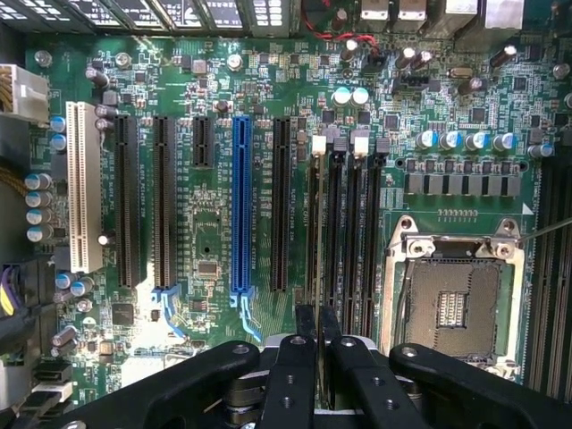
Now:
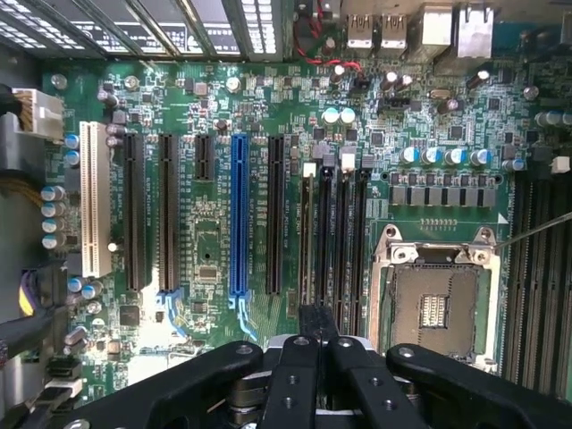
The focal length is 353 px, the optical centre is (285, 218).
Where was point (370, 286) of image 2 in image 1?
[383, 282]
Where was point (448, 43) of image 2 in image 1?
[474, 12]
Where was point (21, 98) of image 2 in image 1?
[0, 75]
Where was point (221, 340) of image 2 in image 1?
[221, 341]
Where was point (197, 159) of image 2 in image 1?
[195, 144]
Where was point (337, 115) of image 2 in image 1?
[348, 96]
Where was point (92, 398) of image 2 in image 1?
[83, 402]
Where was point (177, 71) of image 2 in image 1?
[173, 48]
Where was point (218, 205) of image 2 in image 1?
[218, 194]
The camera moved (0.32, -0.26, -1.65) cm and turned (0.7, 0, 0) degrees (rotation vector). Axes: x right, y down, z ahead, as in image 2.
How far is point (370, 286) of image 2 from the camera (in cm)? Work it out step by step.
Match in image 1: (383, 282)
Lens distortion: small
With the camera's turn undone = (383, 282) rotated by (-0.7, 0, 0) degrees = (383, 286)
Shift in x = 383 - 370 = 13 px
Pixels from centre = 383 - 285 = 98 px
Depth = (focal length × move right - pixels from centre × move ahead) / shift = (353 × 0.32 - 98 × (-1.65)) / 13 = (112.96 - (-161.7)) / 13 = 274.66 / 13 = 21.1 cm
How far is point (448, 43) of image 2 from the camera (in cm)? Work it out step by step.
Match in image 1: (474, 12)
Lens distortion: small
With the camera's turn undone = (474, 12) rotated by (-0.7, 0, 0) degrees = (473, 18)
Shift in x = 473 - 448 = 25 px
Pixels from centre = 473 - 285 = 188 px
Depth = (focal length × move right - pixels from centre × move ahead) / shift = (353 × 0.32 - 188 × (-1.65)) / 25 = (112.96 - (-310.2)) / 25 = 423.16 / 25 = 16.9 cm
